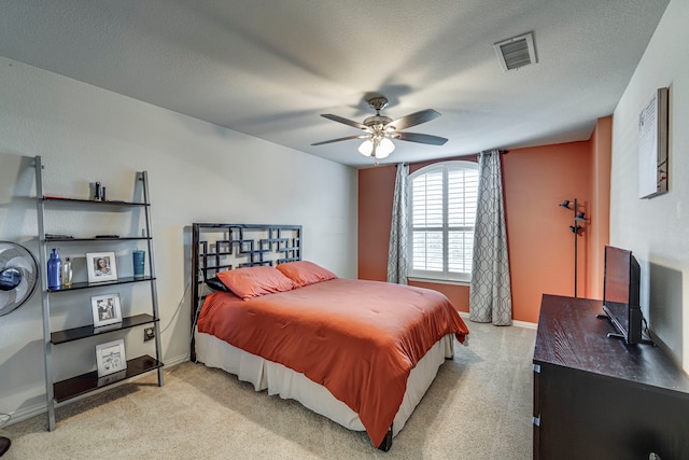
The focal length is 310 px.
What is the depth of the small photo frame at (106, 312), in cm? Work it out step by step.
Opposite edges: (104, 294), (107, 325)
True size ≈ 25.9 cm
Apparent size = √((107 - 104)² + (325 - 294)²) = 31 px
Depth = focal length × true size / apparent size = 310 × 25.9 / 31 = 259.0 cm
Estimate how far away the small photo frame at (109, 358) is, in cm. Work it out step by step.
Opposite edges: (111, 341), (111, 374)
True size ≈ 27.4 cm
Apparent size = 374 - 341 = 33 px
Depth = focal length × true size / apparent size = 310 × 27.4 / 33 = 257.4 cm
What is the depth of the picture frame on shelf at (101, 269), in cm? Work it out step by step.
Opposite edges: (87, 267), (116, 267)
True size ≈ 24.4 cm
Apparent size = 116 - 87 = 29 px
Depth = focal length × true size / apparent size = 310 × 24.4 / 29 = 260.8 cm
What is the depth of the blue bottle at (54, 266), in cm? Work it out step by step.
Opposite edges: (54, 248), (54, 290)
True size ≈ 30.4 cm
Apparent size = 290 - 248 = 42 px
Depth = focal length × true size / apparent size = 310 × 30.4 / 42 = 224.4 cm
